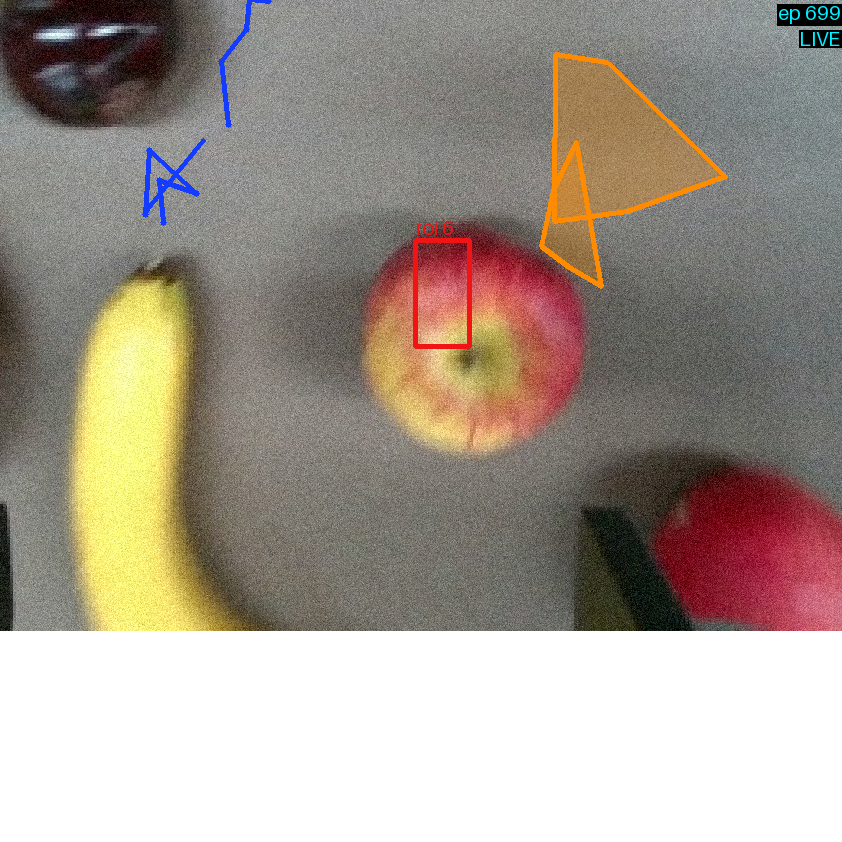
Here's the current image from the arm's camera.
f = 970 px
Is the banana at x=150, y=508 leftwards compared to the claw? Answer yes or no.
Yes.
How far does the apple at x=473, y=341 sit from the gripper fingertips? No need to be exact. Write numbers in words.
Six inches.
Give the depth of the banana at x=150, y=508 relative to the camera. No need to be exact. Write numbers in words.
Thirteen inches.
